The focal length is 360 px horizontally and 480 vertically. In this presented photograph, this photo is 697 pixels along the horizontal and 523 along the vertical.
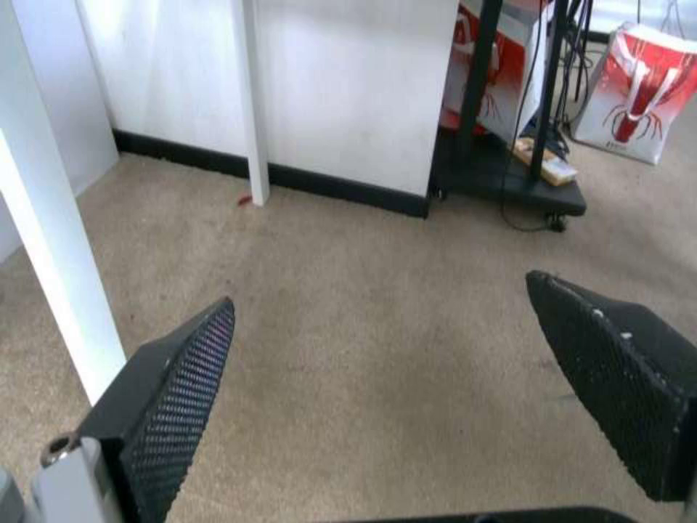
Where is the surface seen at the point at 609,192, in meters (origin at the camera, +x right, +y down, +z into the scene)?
(0.845, -0.188, 1.128)

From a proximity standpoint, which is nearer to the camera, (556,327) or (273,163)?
(556,327)

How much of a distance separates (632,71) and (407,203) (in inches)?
36.09

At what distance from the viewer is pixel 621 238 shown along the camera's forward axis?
38.27 inches

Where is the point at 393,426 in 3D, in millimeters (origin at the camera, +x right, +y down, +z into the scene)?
(74, 193, 575)

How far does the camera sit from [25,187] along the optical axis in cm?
34.2

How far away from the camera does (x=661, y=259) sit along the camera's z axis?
0.93 meters

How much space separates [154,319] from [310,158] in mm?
473

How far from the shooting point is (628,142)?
1266 mm

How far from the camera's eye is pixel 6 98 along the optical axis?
314mm

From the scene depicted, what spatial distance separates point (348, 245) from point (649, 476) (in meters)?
0.78

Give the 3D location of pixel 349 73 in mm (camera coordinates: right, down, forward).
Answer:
(3, -335, 801)

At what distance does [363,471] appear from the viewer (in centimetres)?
52.8

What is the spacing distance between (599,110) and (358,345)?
1.20 metres

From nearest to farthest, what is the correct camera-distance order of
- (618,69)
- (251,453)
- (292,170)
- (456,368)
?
(251,453) < (456,368) < (292,170) < (618,69)

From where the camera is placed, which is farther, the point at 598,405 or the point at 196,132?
the point at 196,132

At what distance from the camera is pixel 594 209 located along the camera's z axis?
105.7 cm

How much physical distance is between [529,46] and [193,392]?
98.4 centimetres

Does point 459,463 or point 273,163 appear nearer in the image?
point 459,463

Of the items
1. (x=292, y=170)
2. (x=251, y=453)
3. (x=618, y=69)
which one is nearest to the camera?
(x=251, y=453)

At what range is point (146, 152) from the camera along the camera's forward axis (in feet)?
3.31

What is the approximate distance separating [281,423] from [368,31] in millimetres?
618

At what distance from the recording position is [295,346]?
65.6cm
